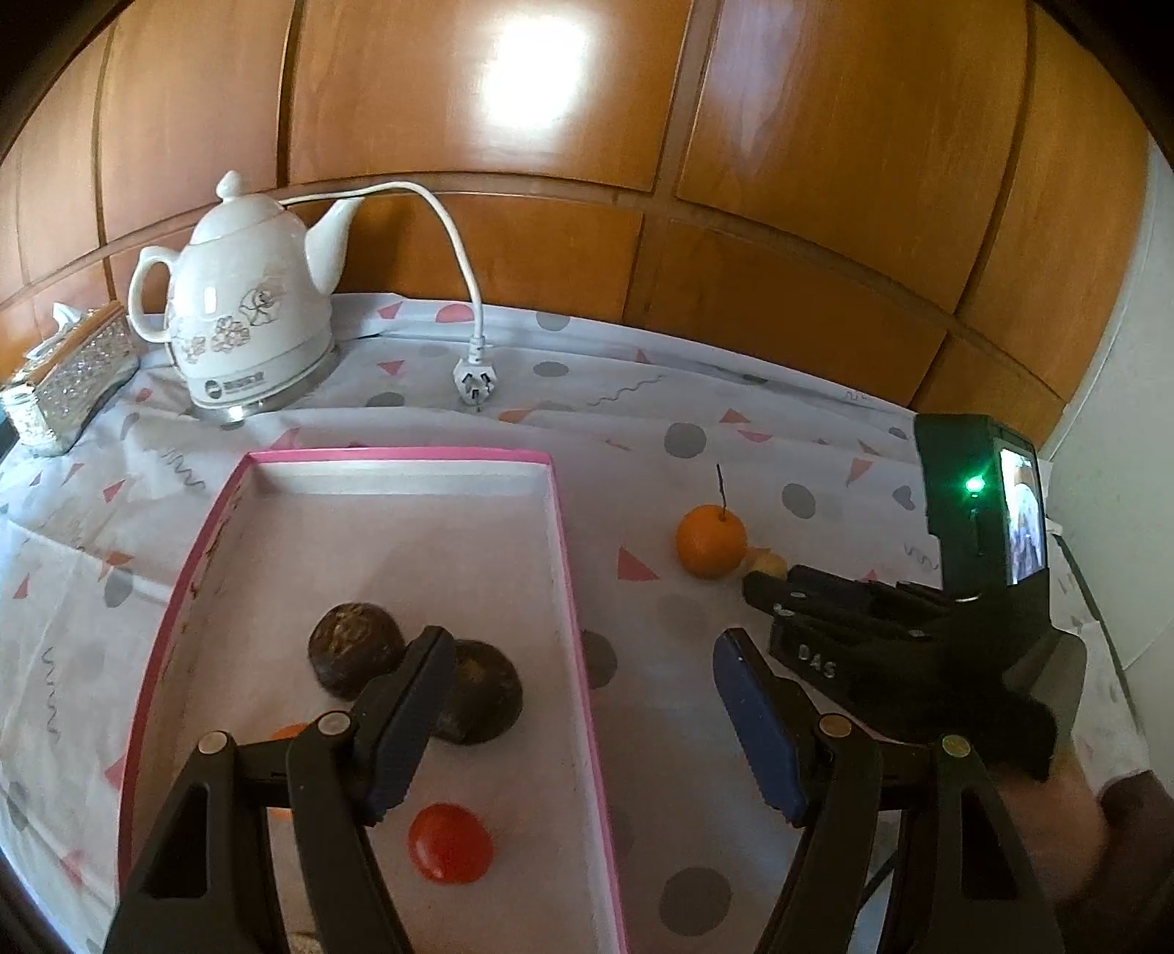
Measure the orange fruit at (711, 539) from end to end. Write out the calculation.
Actual size: about 4.0 cm
Endpoints: (711, 504), (711, 578)
Size in the image = 578 - 504 = 74 px
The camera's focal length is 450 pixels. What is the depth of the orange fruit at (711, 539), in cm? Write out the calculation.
Distance = focal length * actual size / size in the image = 450 * 4.0 / 74 = 24.3 cm
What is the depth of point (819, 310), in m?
0.39
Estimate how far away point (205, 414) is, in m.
0.27
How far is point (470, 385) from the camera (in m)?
0.32
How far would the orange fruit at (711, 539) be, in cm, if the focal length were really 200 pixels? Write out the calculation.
Distance = focal length * actual size / size in the image = 200 * 4.0 / 74 = 10.8 cm
